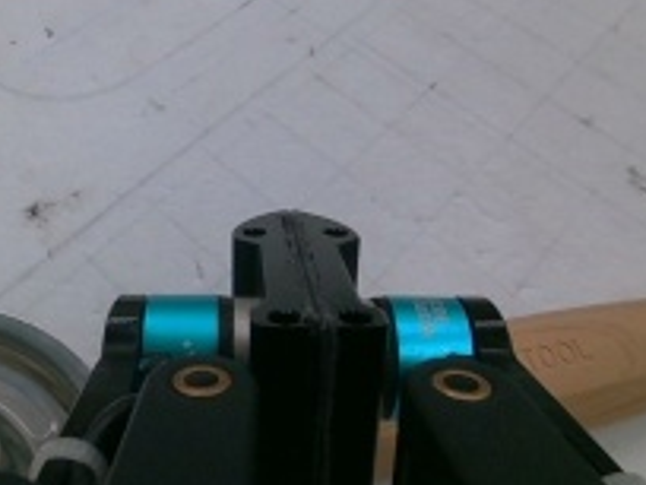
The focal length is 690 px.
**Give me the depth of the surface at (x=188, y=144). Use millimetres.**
Somewhere near 165 mm.

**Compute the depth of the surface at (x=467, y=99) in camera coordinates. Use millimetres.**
It's roughly 189 mm from the lens.

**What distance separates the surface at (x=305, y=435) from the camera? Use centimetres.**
Depth: 7.5 cm.

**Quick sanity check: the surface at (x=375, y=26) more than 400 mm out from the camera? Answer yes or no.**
No.

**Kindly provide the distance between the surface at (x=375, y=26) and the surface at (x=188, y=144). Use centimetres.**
Looks like 6.9 cm.

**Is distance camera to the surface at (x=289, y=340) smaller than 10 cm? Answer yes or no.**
Yes.

